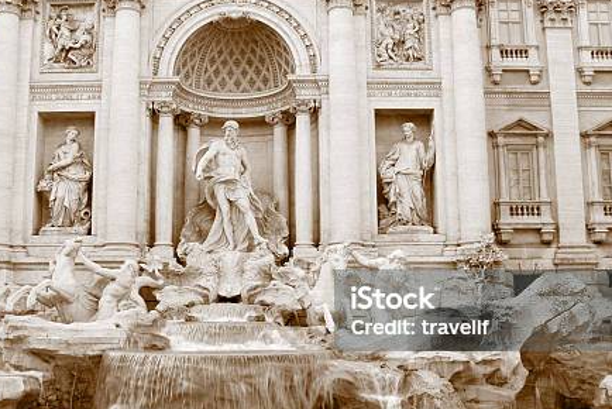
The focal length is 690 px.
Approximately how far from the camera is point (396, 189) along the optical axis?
1941 centimetres

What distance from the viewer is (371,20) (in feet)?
66.0

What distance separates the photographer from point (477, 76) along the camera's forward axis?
63.7 ft

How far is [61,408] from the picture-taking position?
1229 cm

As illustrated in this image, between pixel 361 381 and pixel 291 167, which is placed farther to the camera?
pixel 291 167

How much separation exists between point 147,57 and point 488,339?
11.8 m

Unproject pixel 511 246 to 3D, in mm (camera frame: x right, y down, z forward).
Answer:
(5804, 1186, 20139)

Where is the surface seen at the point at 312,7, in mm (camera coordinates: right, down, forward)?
(169, -5629, 19989)

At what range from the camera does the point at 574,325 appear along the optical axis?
15731 millimetres

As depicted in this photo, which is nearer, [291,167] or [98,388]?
[98,388]

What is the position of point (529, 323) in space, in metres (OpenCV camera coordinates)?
(4.74, 2.54, 15.09)

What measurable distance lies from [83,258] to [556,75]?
14430 millimetres

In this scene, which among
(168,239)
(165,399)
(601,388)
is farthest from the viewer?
(168,239)

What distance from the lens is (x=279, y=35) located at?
19.9 m

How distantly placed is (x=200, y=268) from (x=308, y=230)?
315 cm

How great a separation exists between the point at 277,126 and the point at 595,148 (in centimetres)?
936

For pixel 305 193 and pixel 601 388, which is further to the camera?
pixel 305 193

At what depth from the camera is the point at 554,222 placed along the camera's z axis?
798 inches

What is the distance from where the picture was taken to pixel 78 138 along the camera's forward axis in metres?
19.7

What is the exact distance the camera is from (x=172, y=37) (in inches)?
771

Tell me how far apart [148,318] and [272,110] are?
8.79 meters

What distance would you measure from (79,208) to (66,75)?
384 centimetres

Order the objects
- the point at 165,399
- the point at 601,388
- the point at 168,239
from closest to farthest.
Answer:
the point at 165,399, the point at 601,388, the point at 168,239
